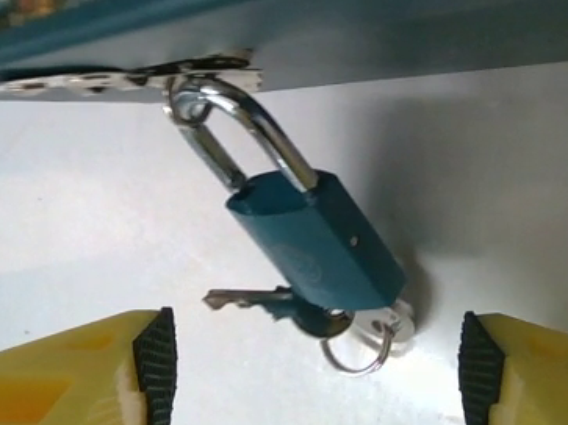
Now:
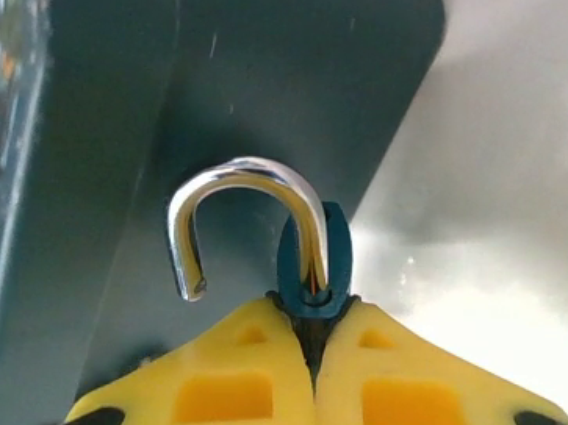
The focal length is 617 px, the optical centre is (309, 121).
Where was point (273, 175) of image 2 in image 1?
moved
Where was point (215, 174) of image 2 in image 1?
moved
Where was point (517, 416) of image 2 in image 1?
on the gripper
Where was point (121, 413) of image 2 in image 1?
on the gripper
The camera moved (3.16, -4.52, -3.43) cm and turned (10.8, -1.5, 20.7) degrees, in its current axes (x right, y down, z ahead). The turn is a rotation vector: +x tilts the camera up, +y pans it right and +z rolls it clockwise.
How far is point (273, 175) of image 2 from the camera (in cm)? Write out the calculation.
In image 1: it moved, so can't triangulate
Depth by eye ≈ 8.0 cm
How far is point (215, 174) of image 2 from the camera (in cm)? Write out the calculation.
In image 1: it moved, so can't triangulate
Depth by eye ≈ 7.7 cm
